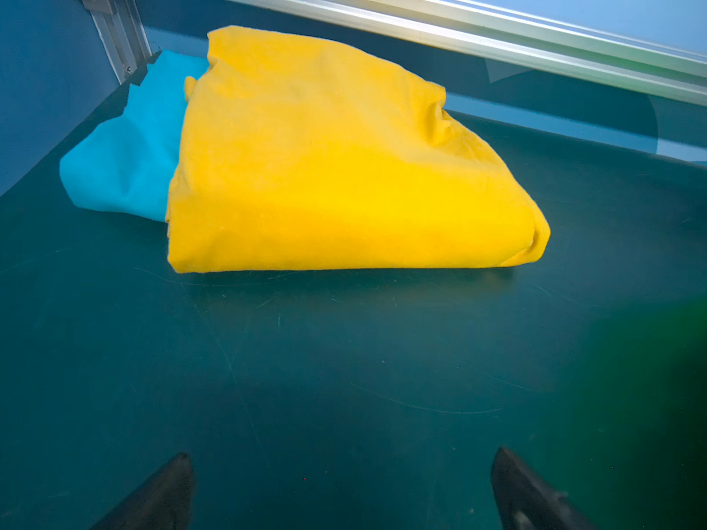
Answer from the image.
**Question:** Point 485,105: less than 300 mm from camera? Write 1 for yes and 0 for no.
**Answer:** 0

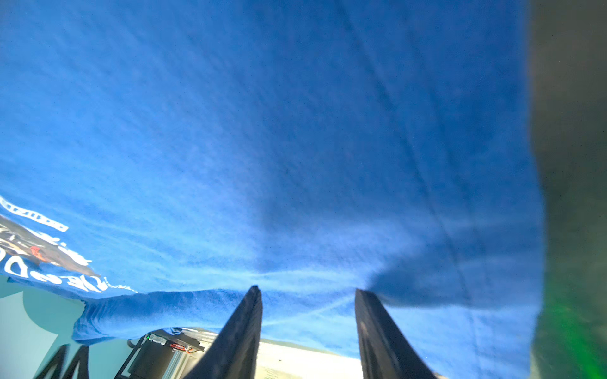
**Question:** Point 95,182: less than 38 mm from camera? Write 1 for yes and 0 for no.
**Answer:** 0

